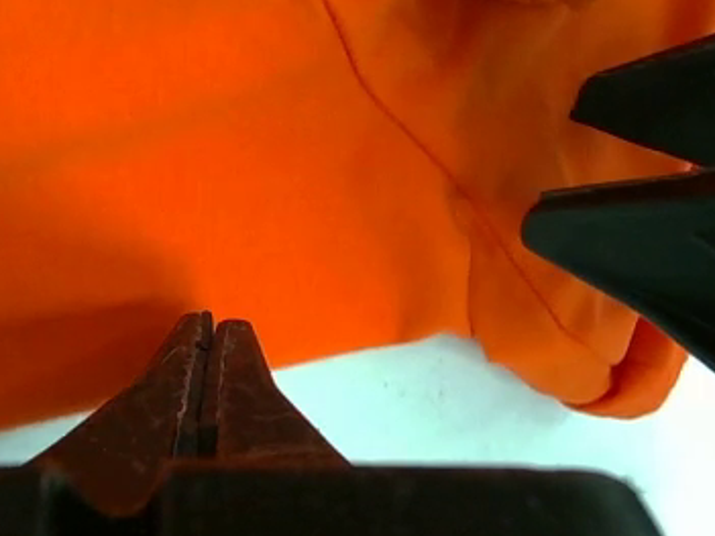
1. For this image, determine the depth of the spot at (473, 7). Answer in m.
0.178 metres.
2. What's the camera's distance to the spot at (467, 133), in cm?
18.9 centimetres.
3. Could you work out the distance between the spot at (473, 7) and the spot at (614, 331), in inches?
4.3 inches.
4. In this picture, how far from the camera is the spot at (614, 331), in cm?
24.1 centimetres.
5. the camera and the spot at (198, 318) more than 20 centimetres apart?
No.
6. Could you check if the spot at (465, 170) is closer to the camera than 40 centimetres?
Yes.
